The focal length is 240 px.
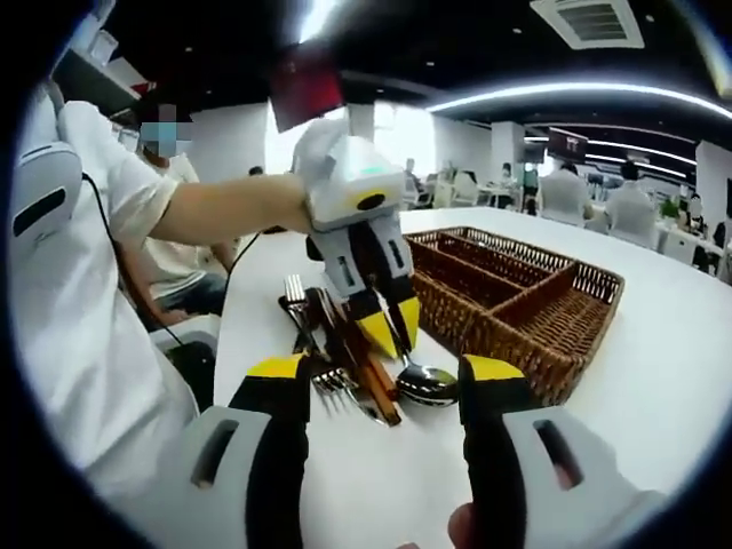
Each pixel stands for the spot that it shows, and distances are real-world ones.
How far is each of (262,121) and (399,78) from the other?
2.479 metres

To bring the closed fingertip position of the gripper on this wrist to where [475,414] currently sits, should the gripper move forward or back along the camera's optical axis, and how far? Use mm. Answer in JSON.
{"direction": "back", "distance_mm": 63}

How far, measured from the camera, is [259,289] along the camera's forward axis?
0.347 meters

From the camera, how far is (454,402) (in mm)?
141

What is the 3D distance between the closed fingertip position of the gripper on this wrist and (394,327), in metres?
0.088

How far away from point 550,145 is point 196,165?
5334 mm

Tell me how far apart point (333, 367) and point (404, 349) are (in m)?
0.067

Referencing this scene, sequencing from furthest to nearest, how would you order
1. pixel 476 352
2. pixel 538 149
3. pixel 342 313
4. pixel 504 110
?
pixel 504 110, pixel 538 149, pixel 342 313, pixel 476 352

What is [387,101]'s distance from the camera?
4092 mm

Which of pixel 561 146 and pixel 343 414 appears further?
pixel 561 146

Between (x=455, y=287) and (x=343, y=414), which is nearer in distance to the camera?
(x=343, y=414)

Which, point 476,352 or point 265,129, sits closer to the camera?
point 476,352

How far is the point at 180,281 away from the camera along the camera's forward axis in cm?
71.1

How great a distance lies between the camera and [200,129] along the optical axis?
286.3 cm

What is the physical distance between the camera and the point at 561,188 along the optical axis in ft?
5.406

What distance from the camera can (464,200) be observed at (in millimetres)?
3661

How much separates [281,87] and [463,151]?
5064 mm

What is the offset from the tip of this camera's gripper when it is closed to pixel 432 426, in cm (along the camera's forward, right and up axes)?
(0.6, 2.6, -6.0)

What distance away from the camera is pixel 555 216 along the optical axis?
178.0 cm

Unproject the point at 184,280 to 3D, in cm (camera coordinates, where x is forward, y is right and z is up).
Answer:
(73.1, -77.2, -9.4)

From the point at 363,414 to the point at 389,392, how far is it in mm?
27

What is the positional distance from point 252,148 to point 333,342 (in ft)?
13.960

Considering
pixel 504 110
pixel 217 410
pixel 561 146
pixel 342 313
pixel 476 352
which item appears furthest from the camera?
pixel 504 110

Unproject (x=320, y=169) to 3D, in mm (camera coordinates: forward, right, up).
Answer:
(155, -40, 60)

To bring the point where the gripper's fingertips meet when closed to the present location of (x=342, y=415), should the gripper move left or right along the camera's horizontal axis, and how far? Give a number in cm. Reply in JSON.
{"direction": "left", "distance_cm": 3.7}

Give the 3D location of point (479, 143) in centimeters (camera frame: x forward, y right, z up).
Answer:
(510.4, 247.4, 279.3)

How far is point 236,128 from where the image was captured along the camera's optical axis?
3.169 m
